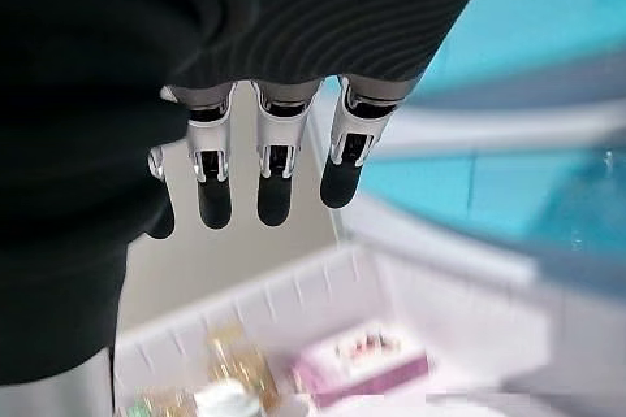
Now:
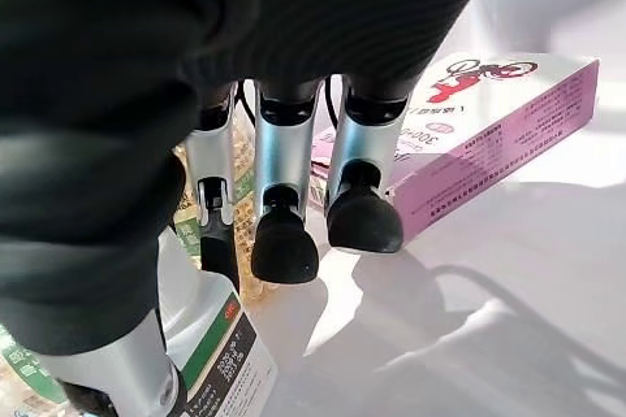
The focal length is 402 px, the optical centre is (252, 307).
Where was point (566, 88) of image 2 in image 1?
[408, 365]
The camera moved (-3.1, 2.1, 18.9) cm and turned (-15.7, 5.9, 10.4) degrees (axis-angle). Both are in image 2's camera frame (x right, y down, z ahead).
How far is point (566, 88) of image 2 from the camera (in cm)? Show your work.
Same point in image 1: (408, 365)
Lens distortion: small
With the camera's turn undone = (408, 365) rotated by (15.7, -5.9, -10.4) degrees = (361, 230)
Parallax in x = 361 − 566 = -205 px
Pixels from centre = 361 − 252 = 109 px
Depth = (focal length × move right − pixels from centre × move ahead) ÷ parallax = (402 × (-3.1) − 109 × 18.9) ÷ (-205) = (-1246.2 − 2060.1) ÷ (-205) = -3306.3 ÷ (-205) = 16.1 cm
